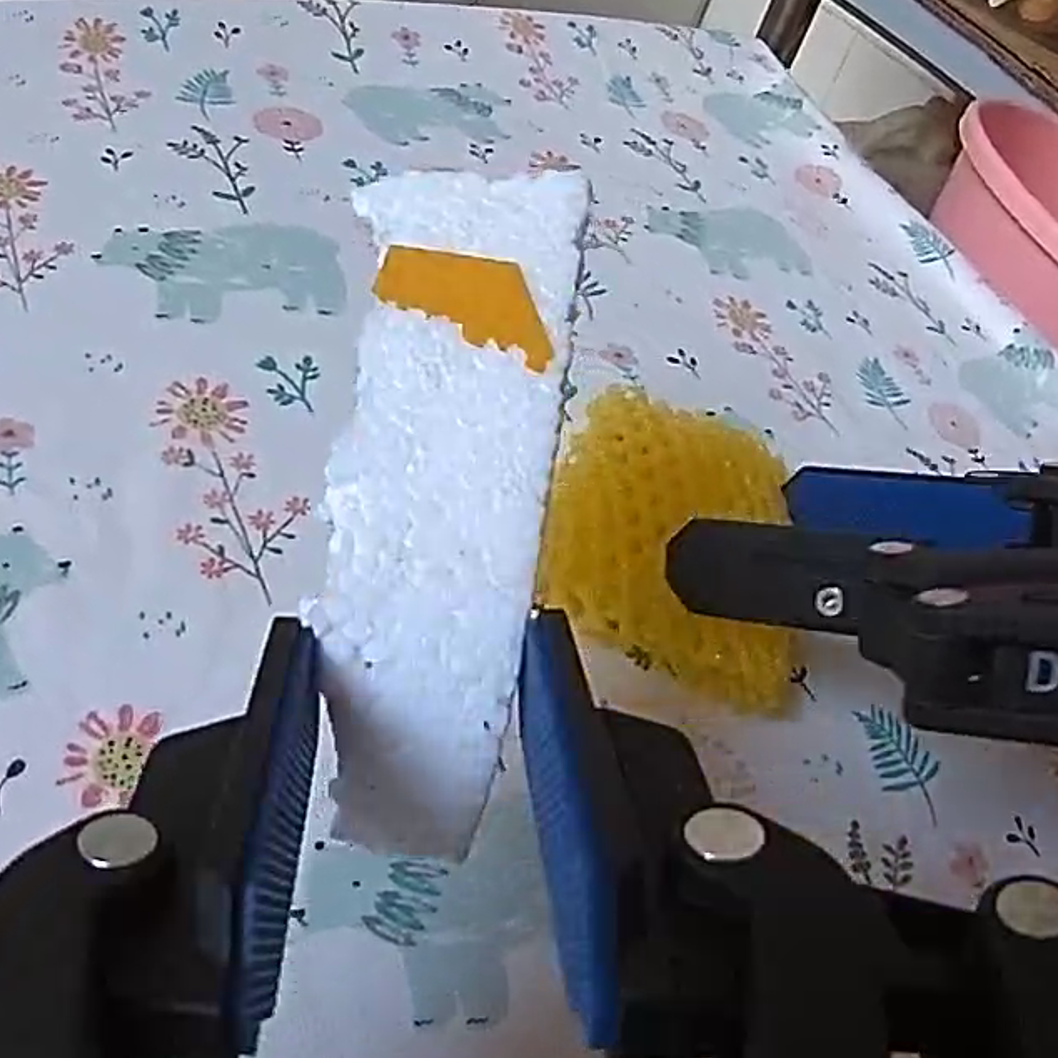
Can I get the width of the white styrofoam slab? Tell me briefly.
The white styrofoam slab: about 28 millimetres.
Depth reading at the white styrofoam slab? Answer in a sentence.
It's roughly 130 millimetres from the lens.
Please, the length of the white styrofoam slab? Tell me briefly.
Somewhere around 94 millimetres.
